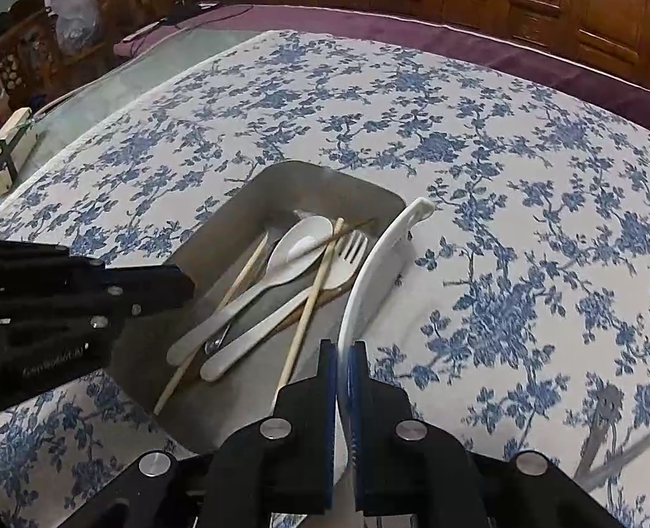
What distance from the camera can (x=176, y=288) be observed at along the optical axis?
0.187m

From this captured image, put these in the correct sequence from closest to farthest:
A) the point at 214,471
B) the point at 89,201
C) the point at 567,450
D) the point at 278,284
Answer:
the point at 214,471 < the point at 567,450 < the point at 278,284 < the point at 89,201

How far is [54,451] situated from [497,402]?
1.029 feet

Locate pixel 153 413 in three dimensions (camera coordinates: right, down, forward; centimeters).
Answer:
(-11.5, 10.0, 22.7)

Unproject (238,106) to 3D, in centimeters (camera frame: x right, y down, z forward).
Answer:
(-11.9, -21.3, 48.3)

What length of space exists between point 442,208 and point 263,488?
11.76 inches

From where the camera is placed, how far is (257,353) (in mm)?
252

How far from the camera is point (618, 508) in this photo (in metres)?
0.151

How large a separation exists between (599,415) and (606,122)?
0.435m

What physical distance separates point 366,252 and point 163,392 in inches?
6.96

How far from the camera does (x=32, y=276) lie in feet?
0.472

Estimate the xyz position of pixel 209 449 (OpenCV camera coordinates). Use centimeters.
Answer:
(-7.2, 11.4, 21.1)

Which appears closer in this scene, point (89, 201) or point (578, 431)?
point (578, 431)

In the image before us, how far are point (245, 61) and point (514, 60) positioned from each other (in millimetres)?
675

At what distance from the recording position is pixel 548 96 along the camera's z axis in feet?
1.510

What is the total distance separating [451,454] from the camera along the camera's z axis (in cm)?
7.0

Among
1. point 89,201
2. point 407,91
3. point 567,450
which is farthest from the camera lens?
point 407,91

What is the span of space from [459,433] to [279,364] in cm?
12.2

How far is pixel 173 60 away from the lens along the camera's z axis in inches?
26.30

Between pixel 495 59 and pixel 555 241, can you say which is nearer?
pixel 555 241

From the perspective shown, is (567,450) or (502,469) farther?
(567,450)

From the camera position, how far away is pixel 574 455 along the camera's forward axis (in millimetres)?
182

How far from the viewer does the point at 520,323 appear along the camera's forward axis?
248mm
